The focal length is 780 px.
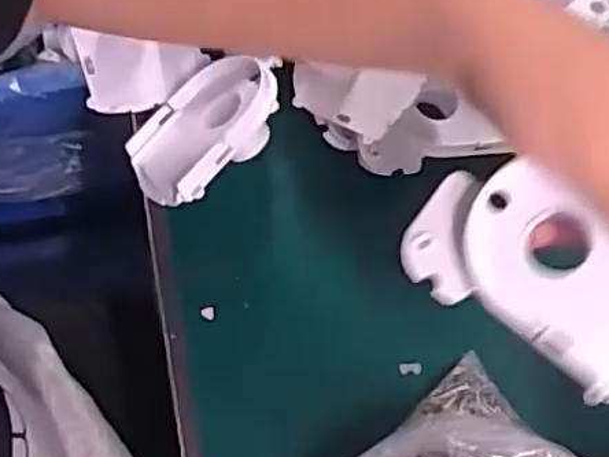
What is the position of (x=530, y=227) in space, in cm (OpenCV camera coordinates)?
(8.2, -0.1, 28.0)

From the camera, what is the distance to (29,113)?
0.613 meters

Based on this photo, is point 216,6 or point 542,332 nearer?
point 542,332

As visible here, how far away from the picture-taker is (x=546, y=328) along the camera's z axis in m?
0.269

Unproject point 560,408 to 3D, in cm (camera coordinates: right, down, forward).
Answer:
(13.8, 9.7, 41.6)

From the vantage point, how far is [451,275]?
287mm

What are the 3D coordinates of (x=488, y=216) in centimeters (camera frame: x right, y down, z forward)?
(6.7, -0.5, 28.2)

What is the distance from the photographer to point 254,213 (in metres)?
0.402

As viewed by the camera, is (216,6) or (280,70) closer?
(216,6)

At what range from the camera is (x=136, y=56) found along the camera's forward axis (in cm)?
43.7

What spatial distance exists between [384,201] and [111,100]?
15.9 cm

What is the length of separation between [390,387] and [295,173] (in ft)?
0.392

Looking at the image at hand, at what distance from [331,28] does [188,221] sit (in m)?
0.144

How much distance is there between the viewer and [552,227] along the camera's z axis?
292 mm

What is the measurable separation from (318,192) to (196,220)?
6.4 centimetres

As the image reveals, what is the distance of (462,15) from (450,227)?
0.076 metres

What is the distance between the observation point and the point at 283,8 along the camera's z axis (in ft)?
0.989

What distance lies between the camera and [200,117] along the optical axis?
412 millimetres

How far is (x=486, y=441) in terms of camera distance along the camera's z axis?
0.347m

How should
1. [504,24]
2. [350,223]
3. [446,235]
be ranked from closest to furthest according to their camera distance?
[504,24] < [446,235] < [350,223]

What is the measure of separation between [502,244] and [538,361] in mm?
162

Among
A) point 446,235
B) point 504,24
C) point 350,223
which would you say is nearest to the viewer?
point 504,24

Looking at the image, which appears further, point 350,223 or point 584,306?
point 350,223
